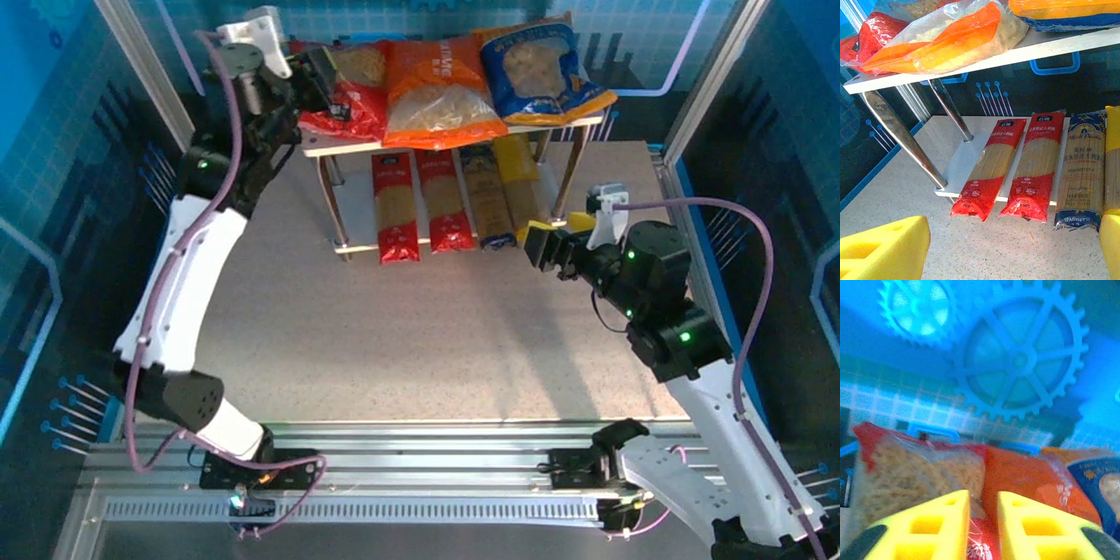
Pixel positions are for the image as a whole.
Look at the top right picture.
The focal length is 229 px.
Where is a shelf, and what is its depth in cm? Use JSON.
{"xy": [963, 166], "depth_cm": 56.5}
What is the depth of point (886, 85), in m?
0.33
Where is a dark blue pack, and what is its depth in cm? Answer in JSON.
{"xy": [1083, 169], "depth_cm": 41.2}
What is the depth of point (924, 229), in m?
0.09
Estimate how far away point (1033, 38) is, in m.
0.24
